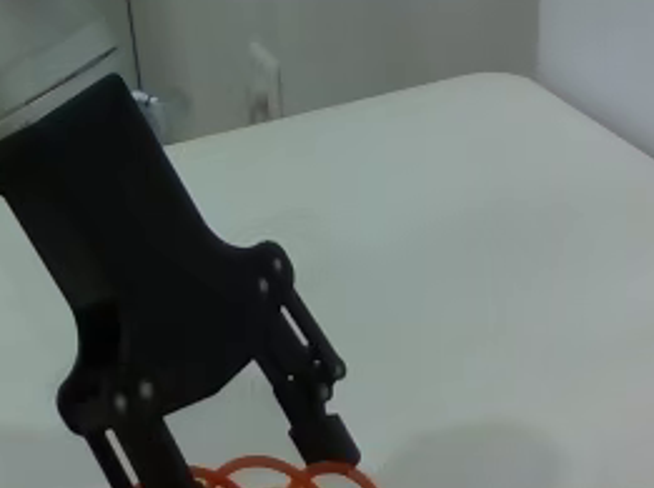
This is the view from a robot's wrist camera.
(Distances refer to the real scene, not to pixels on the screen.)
### So how far is the spot at pixel x=8, y=28 from the spot at pixel x=472, y=178?
42.4 centimeters

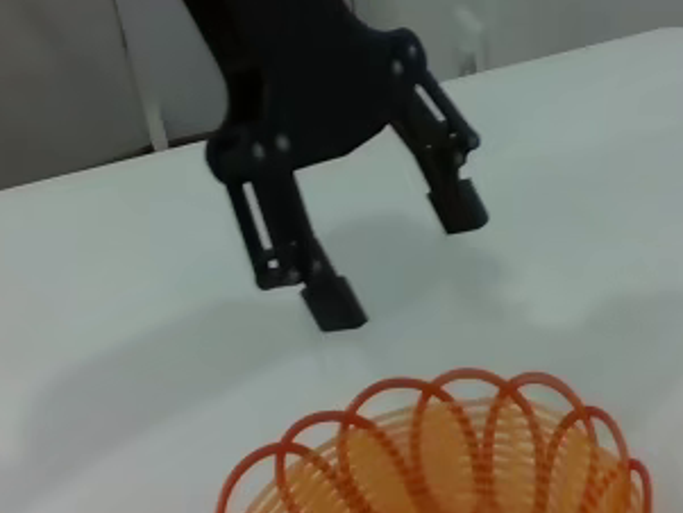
### So how far is the spot at pixel x=91, y=14 from the spot at pixel x=110, y=384?
123.1 centimeters

